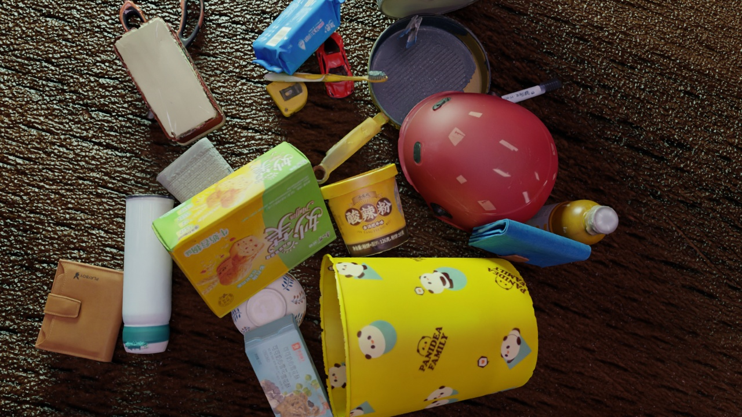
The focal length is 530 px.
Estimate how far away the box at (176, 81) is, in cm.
77.5
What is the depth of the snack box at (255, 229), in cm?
72.8
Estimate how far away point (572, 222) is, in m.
0.745
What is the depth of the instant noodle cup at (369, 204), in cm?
79.0
